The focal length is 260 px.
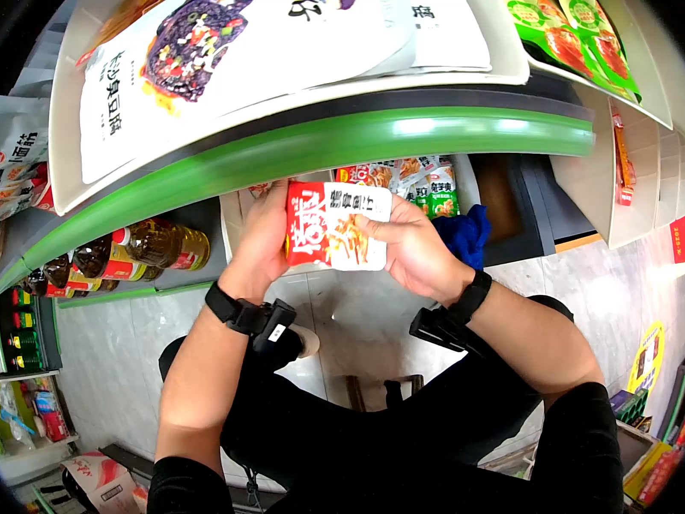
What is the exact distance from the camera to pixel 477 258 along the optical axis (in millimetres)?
434

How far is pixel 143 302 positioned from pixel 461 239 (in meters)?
1.067

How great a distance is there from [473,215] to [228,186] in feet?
1.355

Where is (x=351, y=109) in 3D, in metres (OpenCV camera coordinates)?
(0.007, -0.101, 0.160)

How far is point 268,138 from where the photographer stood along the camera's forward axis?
168 millimetres

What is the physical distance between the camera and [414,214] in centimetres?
26.5

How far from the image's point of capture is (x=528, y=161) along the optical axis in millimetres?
341

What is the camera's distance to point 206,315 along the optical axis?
0.816 ft

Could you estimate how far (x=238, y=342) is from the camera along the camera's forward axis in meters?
0.266

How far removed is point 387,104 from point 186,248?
1.819 ft

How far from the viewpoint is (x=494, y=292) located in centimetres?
23.6

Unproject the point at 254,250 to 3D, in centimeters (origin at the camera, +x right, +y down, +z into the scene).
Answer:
(-9.2, -0.7, 26.5)

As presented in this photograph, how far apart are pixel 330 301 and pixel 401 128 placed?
0.639 m

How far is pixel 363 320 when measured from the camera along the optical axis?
74.4 cm

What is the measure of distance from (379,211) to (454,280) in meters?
0.109

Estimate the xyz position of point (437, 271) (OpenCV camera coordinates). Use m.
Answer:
(0.092, 0.014, 0.243)

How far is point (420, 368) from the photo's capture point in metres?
0.710
